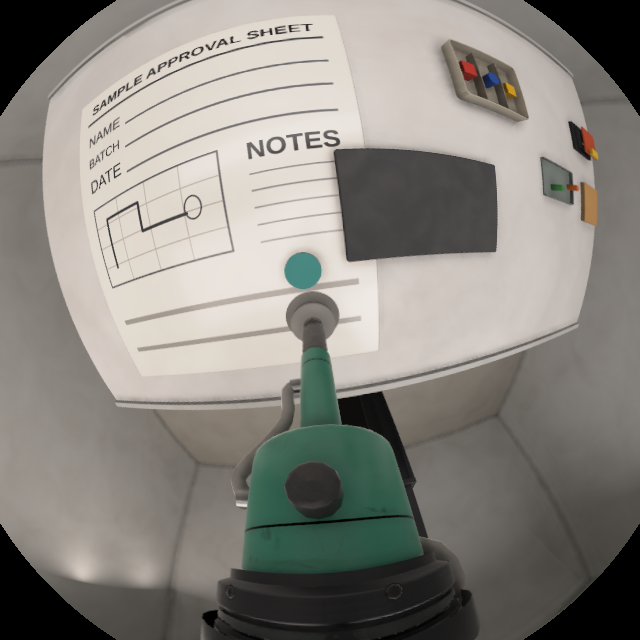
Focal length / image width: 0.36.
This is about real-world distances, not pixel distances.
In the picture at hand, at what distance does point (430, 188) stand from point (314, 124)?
197 mm

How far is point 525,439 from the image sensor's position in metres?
1.408

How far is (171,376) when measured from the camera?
0.420 metres

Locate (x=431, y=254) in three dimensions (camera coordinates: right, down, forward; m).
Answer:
(0.181, -0.106, 0.330)

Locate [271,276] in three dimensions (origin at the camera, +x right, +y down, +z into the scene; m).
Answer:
(-0.075, -0.067, 0.342)

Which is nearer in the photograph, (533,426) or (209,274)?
(209,274)

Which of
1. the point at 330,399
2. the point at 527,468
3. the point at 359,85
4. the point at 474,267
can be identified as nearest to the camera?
the point at 330,399

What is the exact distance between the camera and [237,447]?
69.54 inches

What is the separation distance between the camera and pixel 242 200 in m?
0.288

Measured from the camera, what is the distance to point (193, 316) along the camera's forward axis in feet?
1.184

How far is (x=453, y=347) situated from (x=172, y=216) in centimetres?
58.8

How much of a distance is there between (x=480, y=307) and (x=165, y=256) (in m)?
0.604

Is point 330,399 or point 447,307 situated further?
point 447,307

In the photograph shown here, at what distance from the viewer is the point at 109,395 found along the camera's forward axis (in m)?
1.072

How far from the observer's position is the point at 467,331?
0.420 meters

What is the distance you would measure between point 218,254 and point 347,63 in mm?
380

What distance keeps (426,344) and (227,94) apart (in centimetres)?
57.1

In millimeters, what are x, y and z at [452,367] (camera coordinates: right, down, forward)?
(300, 107, 450)

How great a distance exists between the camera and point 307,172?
0.910ft

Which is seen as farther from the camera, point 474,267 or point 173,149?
point 474,267

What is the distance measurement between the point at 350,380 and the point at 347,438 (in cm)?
40.4

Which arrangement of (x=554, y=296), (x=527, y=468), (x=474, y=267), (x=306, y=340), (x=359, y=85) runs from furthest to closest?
(x=527, y=468) → (x=554, y=296) → (x=474, y=267) → (x=359, y=85) → (x=306, y=340)

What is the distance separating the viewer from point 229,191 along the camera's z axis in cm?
27.9
